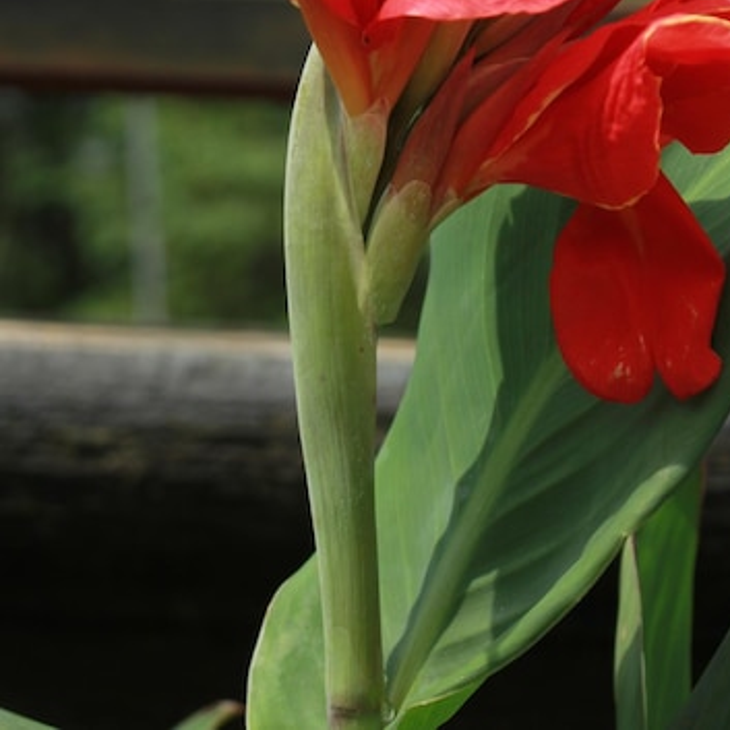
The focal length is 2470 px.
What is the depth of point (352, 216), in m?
0.646
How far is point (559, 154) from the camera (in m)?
0.640
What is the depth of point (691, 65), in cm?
63.0
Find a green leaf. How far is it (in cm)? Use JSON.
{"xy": [501, 474], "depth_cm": 74.7}
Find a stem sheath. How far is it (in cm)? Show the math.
Pixel: (336, 396)
Opposite edges: (311, 54), (360, 724)
Span in the image = √((360 - 311)² + (724 - 54)²) = 672 px
Actual span ≈ 17.7 cm
Distance from the camera = focal length · actual span / span in the image = 2470 · 17.7 / 672 = 65.1 cm
